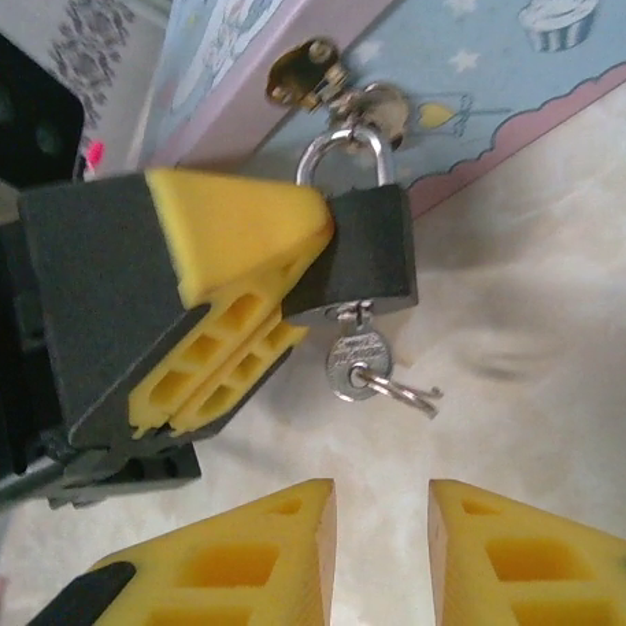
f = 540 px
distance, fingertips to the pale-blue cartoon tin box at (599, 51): 4.4 inches.
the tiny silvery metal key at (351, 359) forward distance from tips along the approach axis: 1.3 inches.
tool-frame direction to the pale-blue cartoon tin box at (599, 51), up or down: Up.
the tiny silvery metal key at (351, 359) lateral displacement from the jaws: Left by 0.3 inches.
